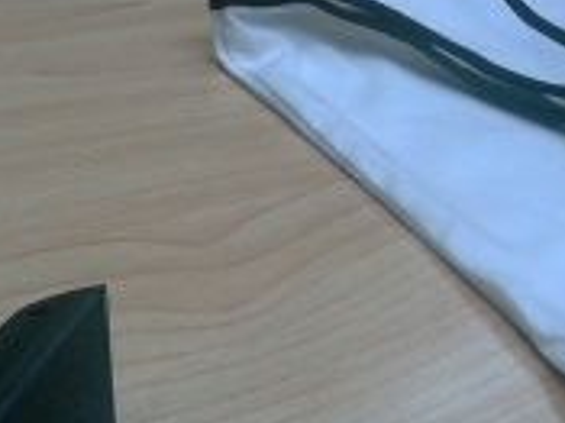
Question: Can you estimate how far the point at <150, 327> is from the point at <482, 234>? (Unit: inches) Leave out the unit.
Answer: 3.7

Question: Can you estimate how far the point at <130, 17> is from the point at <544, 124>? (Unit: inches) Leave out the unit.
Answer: 6.7

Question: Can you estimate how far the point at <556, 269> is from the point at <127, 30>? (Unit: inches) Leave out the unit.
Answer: 7.6

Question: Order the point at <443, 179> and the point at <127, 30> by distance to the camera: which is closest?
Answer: point at <443, 179>

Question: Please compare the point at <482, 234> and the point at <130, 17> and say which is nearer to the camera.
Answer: point at <482, 234>

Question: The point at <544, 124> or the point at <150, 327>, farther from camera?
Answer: point at <544, 124>

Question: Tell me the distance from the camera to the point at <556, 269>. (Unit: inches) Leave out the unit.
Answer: 7.2

